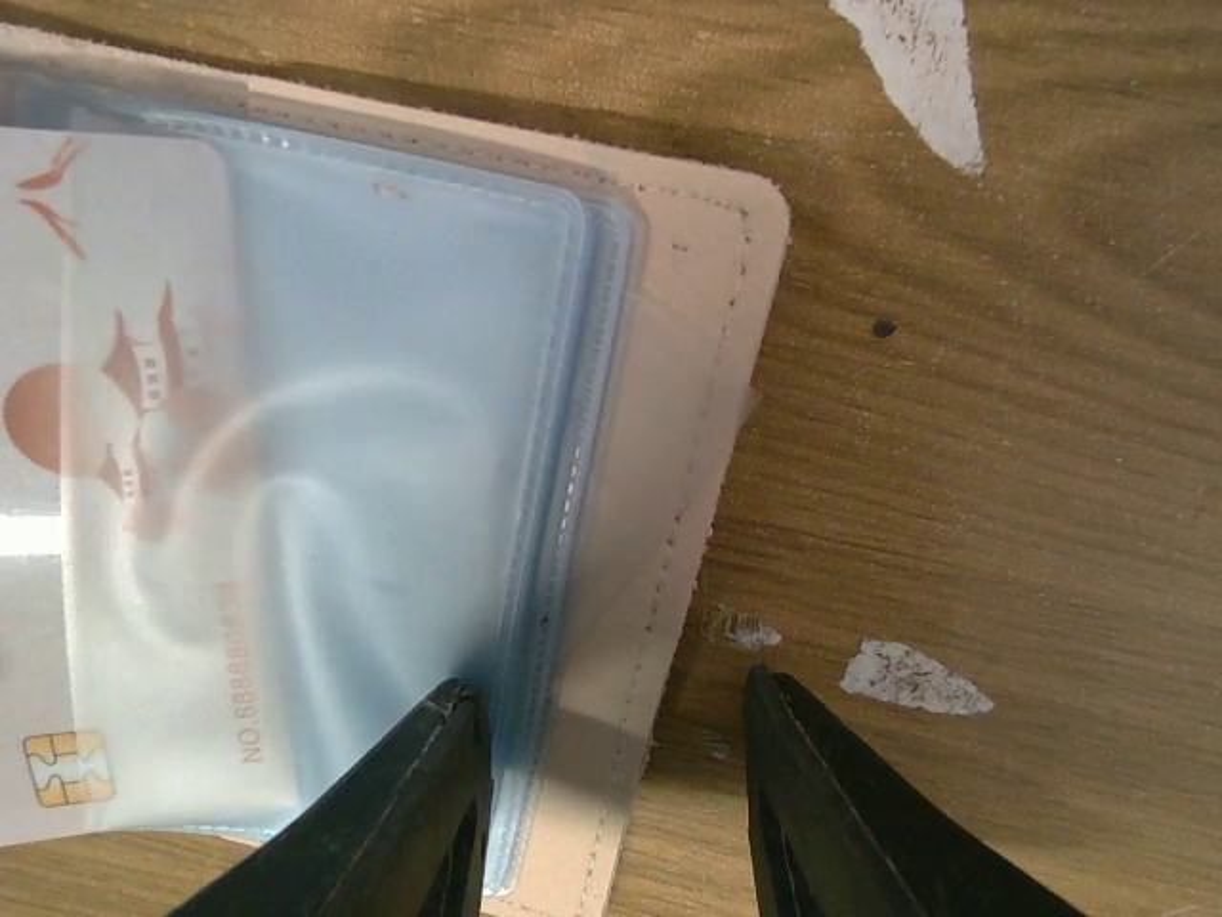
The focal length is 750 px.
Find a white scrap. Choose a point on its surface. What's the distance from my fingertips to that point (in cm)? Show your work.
Where the fingertips would meet: at (617, 718), depth ~ 9.6 cm
White scrap: at (892, 673), depth ~ 9.2 cm
Forward = object depth - fingertip depth = 9.2 - 9.6 = -0.4 cm
Right of the fingertips ~ 3.4 cm
Down from the fingertips ~ -0.7 cm
Total distance = sqrt(forward**2 + right**2 + down**2) = sqrt((-0.4)**2 + 3.4**2 + (-0.7)**2) = 3.5 cm
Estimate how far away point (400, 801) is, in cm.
6.5
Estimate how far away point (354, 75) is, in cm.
8.0
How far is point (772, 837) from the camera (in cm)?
8.8
